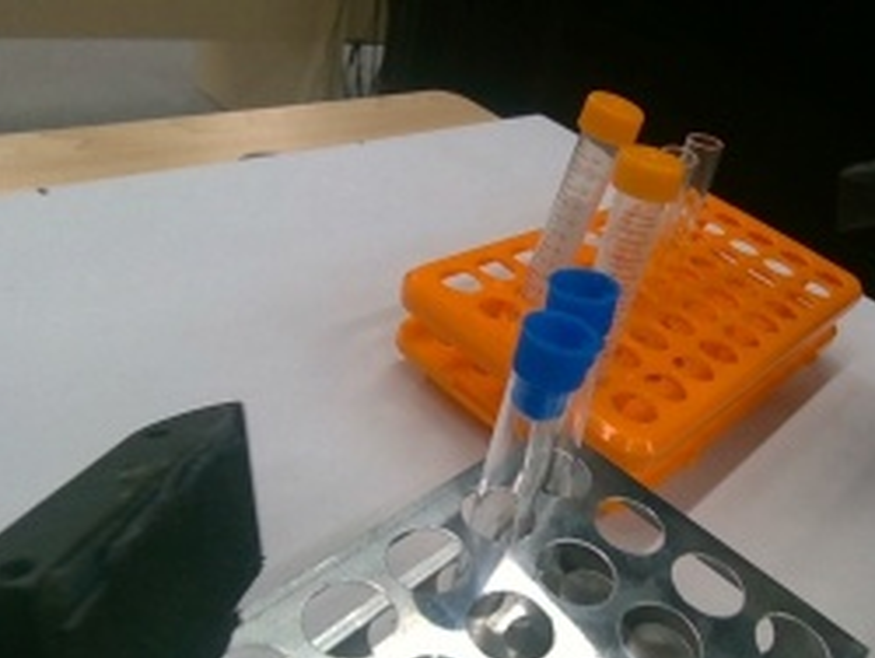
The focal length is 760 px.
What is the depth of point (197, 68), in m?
2.058
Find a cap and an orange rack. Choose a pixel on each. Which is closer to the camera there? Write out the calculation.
Cap: pixel (554, 341), depth ≈ 15.7 cm
Orange rack: pixel (740, 302), depth ≈ 35.8 cm
Comparison: 15.7 < 35.8
Answer: cap
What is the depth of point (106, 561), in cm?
6.4
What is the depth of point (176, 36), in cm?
148.8
